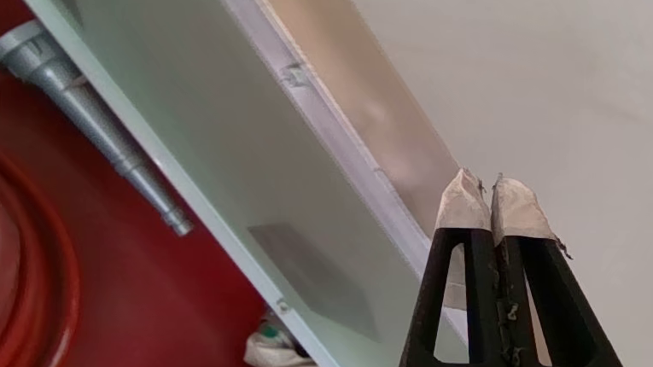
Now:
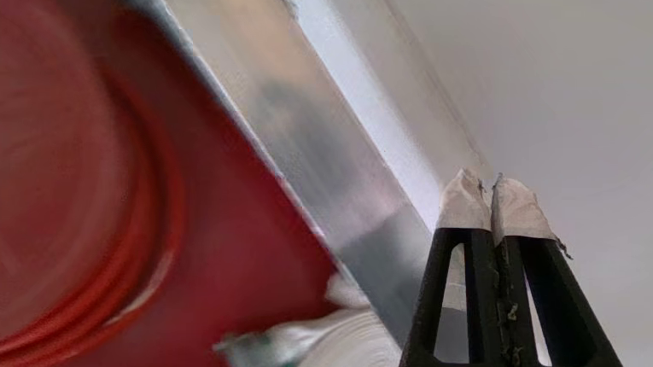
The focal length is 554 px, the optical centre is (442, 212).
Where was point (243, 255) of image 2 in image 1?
[150, 327]
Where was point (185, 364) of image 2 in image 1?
out of view
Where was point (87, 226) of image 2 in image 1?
out of view
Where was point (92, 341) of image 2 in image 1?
out of view
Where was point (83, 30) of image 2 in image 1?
out of view
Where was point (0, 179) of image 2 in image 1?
out of view
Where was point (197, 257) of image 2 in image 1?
[99, 334]
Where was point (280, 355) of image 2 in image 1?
out of view
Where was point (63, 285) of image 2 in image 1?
out of view
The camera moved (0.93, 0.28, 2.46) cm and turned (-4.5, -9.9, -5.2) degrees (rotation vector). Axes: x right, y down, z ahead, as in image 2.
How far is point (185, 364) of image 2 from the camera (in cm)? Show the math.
In image 1: out of view, so can't triangulate
Estimated depth ≈ 67.6 cm
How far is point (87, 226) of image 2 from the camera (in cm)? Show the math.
In image 1: out of view, so can't triangulate
Estimated depth ≈ 53.9 cm
